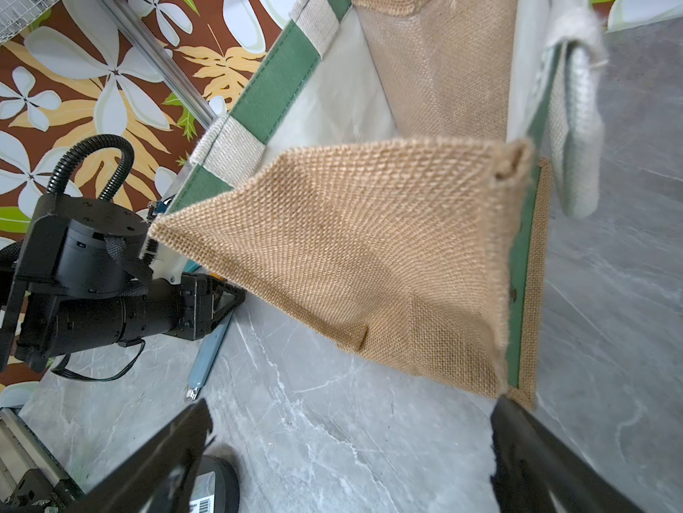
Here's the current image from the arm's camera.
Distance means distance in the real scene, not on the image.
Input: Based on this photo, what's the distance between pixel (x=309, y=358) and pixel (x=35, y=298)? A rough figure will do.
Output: 0.24m.
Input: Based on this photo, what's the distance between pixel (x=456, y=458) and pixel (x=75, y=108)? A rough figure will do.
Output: 0.84m.
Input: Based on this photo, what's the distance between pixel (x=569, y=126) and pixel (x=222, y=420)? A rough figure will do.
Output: 0.39m.
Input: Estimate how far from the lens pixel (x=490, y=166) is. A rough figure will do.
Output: 0.06m.
